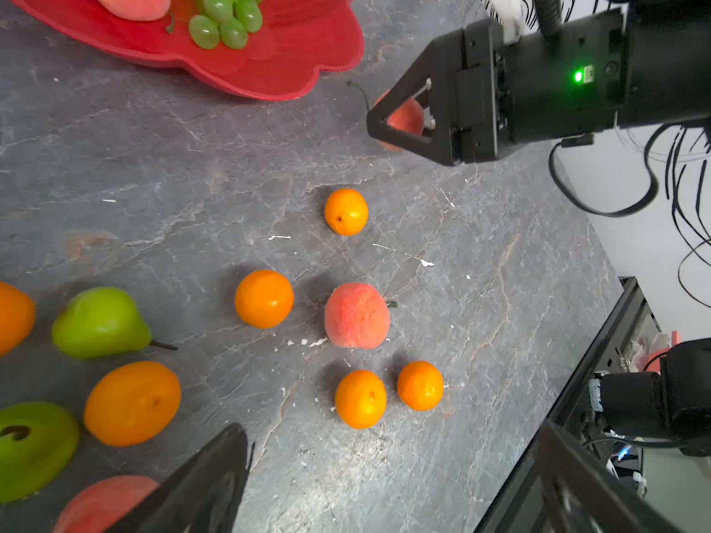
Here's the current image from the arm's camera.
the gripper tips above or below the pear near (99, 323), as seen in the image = Below.
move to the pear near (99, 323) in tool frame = Left: 5 in, up: 0 in, forward: 2 in.
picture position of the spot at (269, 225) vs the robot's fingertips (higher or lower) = Higher.
